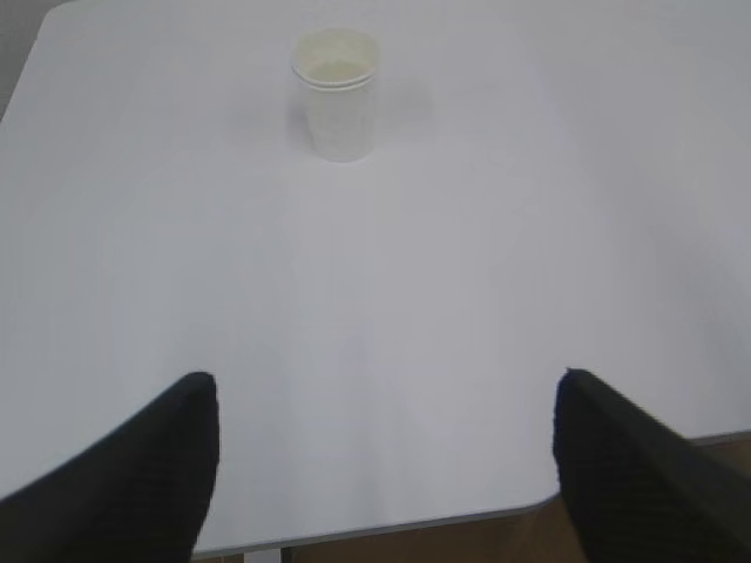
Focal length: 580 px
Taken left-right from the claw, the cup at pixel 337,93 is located 3.1 centimetres to the left.
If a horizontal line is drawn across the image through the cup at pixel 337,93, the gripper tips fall below it.
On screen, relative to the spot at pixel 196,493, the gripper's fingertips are higher.
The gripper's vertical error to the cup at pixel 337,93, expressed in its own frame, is 3.8 centimetres up.
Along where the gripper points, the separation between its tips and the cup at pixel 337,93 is 31.4 centimetres.
